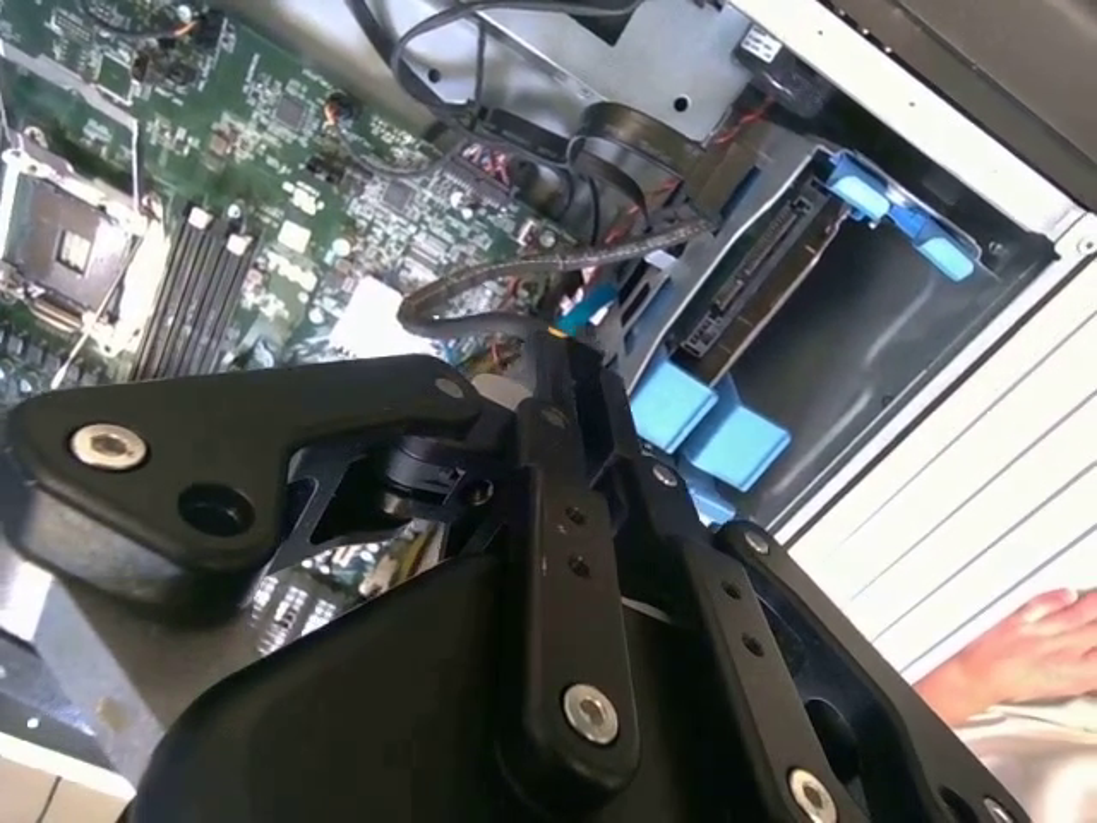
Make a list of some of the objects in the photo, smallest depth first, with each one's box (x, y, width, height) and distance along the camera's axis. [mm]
1. green motherboard: [0, 0, 562, 405], 332 mm
2. black memory slot: [134, 218, 121, 161], 358 mm

